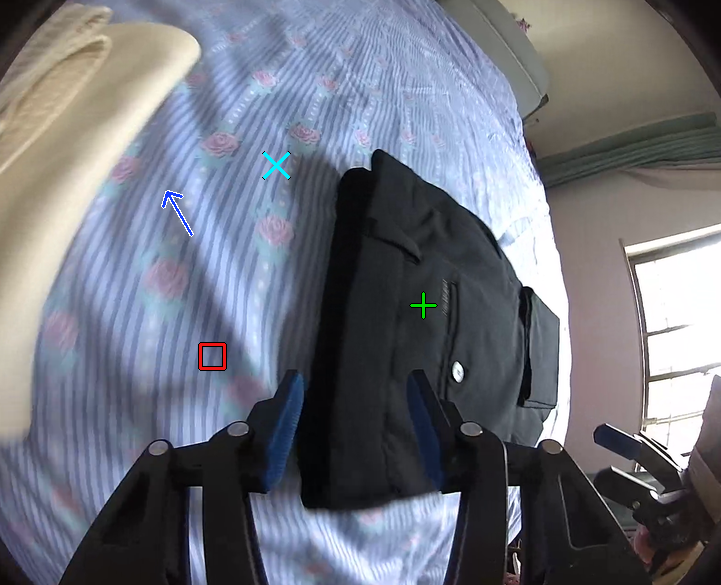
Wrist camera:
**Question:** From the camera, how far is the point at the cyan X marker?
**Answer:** 158 mm

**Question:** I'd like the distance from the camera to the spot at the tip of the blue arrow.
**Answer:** 111 mm

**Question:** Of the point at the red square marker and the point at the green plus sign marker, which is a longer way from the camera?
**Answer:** the point at the green plus sign marker

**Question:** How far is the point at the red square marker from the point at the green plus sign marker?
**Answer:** 141 mm

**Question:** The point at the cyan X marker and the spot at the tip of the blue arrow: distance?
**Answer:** 71 mm

